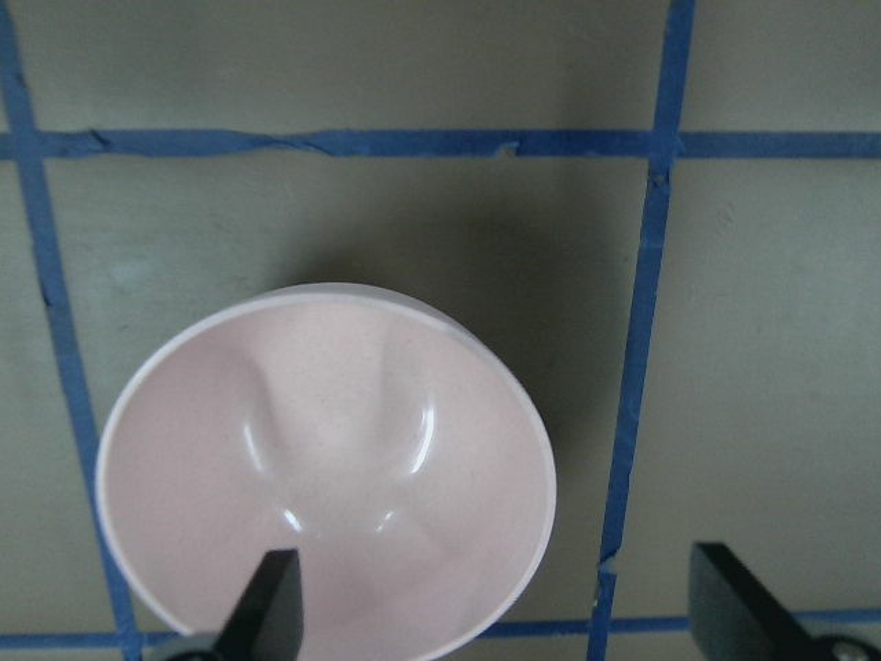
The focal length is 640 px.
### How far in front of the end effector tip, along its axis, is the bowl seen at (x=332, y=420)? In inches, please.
About 4.4 in.

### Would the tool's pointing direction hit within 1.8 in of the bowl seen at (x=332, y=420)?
No.

